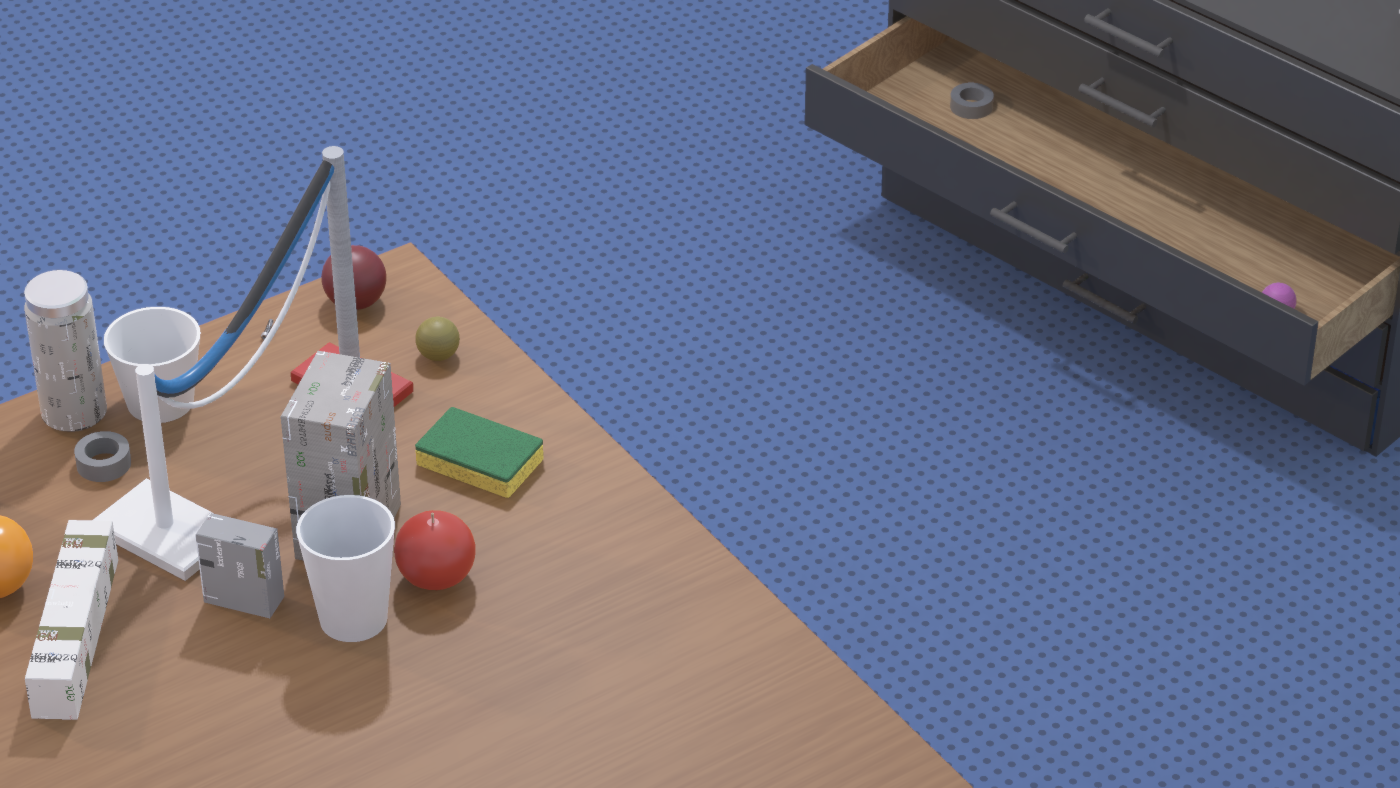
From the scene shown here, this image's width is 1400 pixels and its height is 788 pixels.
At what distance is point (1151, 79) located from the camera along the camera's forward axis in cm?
422.2

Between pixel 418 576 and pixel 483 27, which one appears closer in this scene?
pixel 418 576

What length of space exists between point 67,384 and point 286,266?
1345 millimetres

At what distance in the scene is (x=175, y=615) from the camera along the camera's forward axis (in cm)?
309.3

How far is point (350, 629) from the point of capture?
305.4cm

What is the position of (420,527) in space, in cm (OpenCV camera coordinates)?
(-24.7, 11.8, 308.5)

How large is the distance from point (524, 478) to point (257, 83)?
1816 millimetres

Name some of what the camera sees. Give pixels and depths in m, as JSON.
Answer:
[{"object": "cup", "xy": [156, 347], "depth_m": 3.325}]

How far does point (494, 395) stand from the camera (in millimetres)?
3330

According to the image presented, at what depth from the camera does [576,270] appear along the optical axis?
4.572 meters

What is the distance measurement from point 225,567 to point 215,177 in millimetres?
1743

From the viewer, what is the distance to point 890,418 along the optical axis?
433.7cm

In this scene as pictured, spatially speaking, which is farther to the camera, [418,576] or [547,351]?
[547,351]

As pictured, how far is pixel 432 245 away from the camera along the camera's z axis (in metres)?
4.615

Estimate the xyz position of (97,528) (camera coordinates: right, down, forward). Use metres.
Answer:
(-0.537, 0.120, 3.110)

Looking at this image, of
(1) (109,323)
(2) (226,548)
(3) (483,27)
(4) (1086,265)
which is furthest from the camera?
(3) (483,27)

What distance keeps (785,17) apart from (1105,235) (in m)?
1.007

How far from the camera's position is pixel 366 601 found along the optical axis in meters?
3.033
